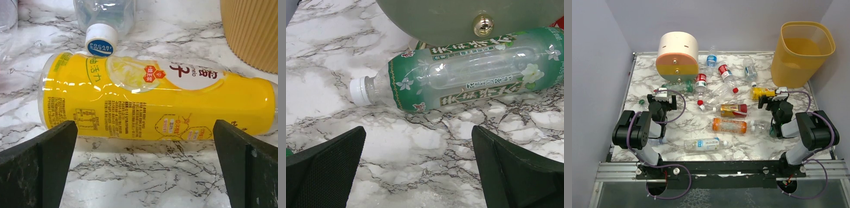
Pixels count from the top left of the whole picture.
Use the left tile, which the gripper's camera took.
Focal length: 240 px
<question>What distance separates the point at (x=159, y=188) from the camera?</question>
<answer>Around 19.2 centimeters.</answer>
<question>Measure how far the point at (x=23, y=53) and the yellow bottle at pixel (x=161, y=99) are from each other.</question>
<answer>Approximately 19.8 centimeters.</answer>
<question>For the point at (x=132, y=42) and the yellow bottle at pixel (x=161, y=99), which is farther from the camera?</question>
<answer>The point at (x=132, y=42) is more distant.</answer>
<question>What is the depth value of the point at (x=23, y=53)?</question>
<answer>It's roughly 27.9 centimeters from the lens.</answer>
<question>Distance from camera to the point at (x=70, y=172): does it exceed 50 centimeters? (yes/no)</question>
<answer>no</answer>
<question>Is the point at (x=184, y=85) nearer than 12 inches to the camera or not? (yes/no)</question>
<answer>yes</answer>
